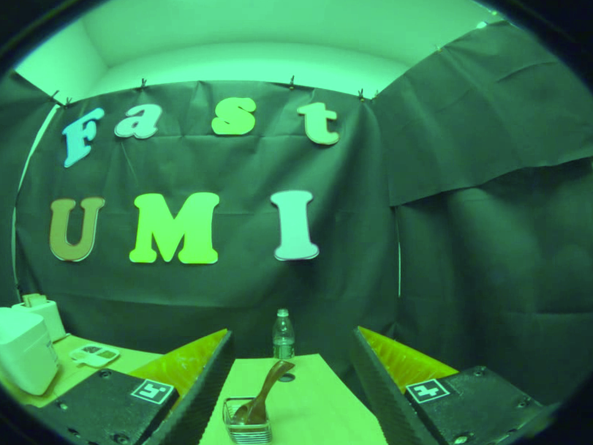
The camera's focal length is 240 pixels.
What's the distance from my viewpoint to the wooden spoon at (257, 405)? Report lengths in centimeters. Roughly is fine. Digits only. 28
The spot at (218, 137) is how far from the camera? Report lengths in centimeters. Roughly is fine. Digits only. 95
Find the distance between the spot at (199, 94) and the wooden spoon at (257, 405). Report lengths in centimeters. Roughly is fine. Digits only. 138
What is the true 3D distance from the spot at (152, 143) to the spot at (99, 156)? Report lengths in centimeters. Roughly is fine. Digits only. 27
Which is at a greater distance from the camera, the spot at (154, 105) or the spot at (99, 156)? spot at (154, 105)
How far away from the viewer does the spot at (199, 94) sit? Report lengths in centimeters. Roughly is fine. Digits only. 97
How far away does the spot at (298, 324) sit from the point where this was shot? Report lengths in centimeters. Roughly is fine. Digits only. 82
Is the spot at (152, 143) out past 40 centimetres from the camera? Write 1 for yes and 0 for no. 1
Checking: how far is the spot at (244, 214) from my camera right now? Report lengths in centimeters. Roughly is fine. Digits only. 89
